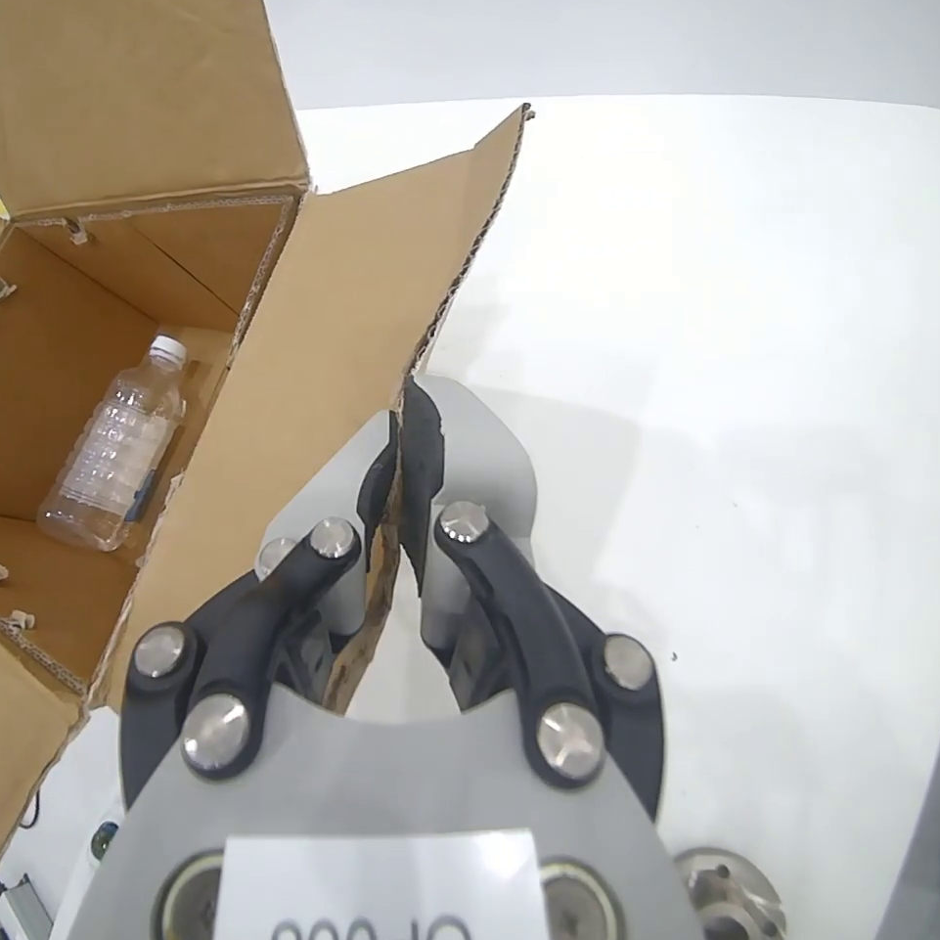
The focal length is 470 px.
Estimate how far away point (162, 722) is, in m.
0.064
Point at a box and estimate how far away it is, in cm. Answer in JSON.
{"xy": [114, 89], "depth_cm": 23.4}
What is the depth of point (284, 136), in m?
0.210
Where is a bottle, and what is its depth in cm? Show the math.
Position in the image: (97, 498)
Edges: (88, 423), (158, 462)
Size in pixels = sqrt((158 - 88)**2 + (462 - 423)**2) = 80 px
Actual size ~ 6.9 cm
Depth = focal length * actual size / size in pixels = 470 * 6.9 / 80 = 40.5 cm
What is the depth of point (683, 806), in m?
0.210
